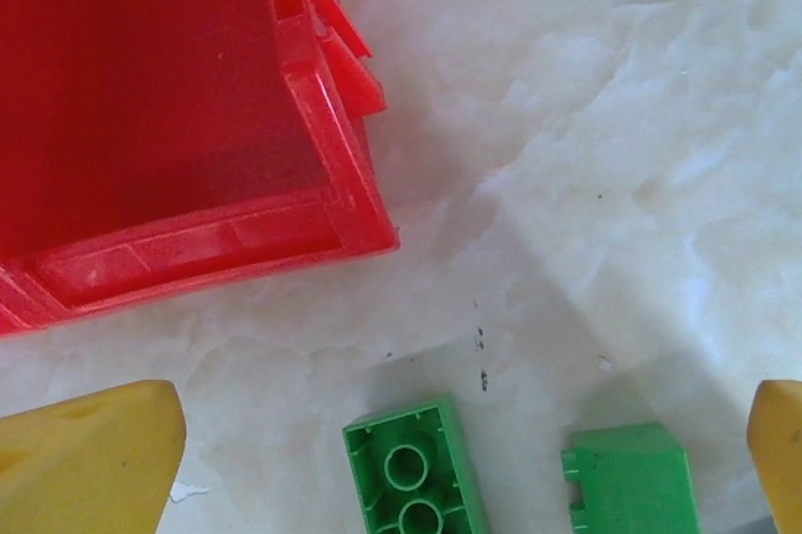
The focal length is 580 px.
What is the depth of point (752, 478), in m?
0.178
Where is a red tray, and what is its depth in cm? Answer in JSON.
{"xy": [185, 90], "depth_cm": 22.1}
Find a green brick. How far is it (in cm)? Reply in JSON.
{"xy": [409, 458], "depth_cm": 17.9}
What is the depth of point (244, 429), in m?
0.201
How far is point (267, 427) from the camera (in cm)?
20.0
